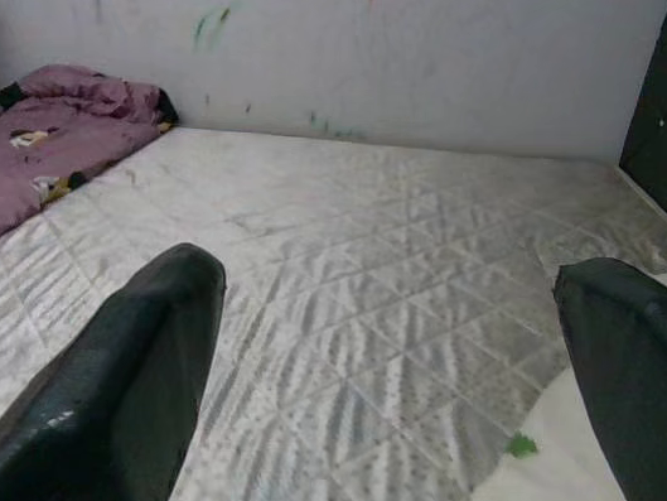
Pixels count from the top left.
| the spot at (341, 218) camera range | 40.0 in. |
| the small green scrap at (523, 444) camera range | 17.4 in. |
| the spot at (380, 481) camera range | 20.3 in. |
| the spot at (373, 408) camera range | 23.5 in. |
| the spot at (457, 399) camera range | 24.2 in. |
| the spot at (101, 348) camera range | 2.5 in. |
